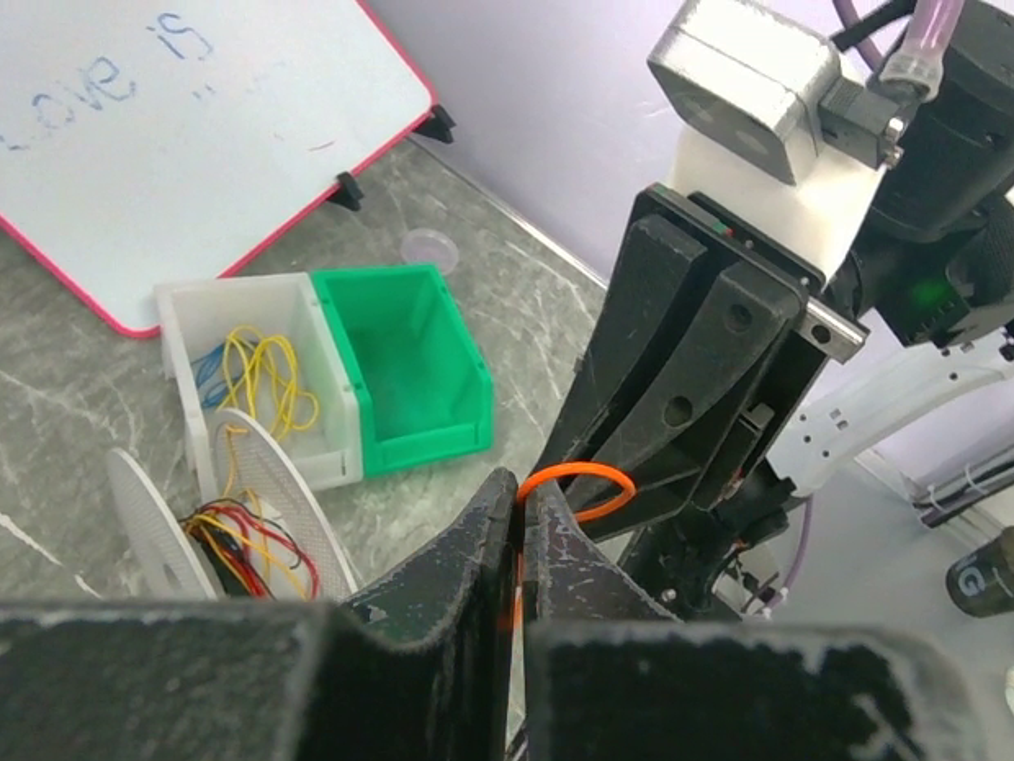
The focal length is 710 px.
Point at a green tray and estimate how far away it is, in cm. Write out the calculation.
Location: (409, 352)
Edge pixels: (384, 268), (437, 460)
Size in the image = √((437 − 384)² + (460 − 268)²) = 199 px
Actual size ≈ 18.4 cm
Distance from the camera = focal length × actual size ÷ size in the image = 710 × 18.4 ÷ 199 = 65.6 cm
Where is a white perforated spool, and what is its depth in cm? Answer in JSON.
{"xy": [264, 473], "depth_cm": 40.8}
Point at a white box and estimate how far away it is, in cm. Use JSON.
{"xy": [269, 303], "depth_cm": 60.4}
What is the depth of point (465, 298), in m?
0.776
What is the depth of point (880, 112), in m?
0.162
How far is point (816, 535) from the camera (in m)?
0.775
